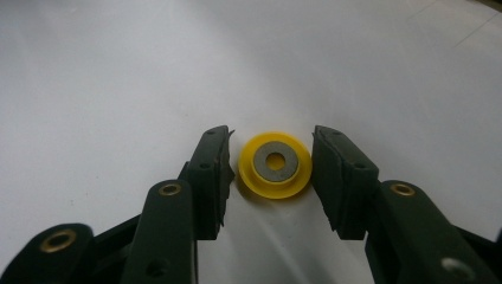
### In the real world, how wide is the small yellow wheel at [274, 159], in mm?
27 mm.

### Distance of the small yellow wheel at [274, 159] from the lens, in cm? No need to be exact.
11 cm.

